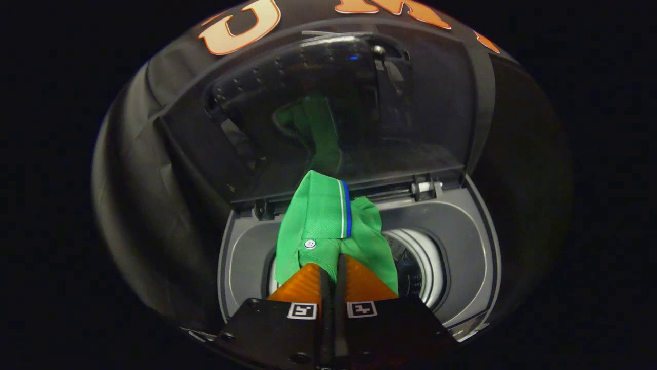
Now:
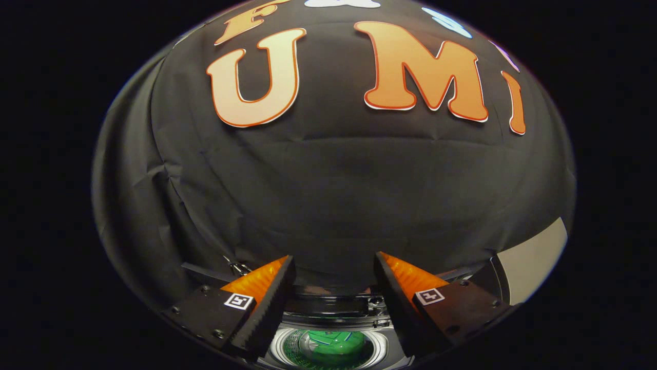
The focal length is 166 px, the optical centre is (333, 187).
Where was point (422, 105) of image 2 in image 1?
[385, 11]
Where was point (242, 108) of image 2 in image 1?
[232, 41]
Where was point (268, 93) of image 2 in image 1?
[255, 25]
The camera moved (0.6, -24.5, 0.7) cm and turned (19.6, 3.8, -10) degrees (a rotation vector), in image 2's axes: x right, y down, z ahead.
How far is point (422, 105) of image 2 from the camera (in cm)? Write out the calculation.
In image 1: (385, 11)
Lens distortion: too large to triangulate
Estimated depth ≈ 29.6 cm
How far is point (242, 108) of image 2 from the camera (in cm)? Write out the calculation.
In image 1: (232, 41)
Lens distortion: too large to triangulate
Estimated depth ≈ 33.7 cm
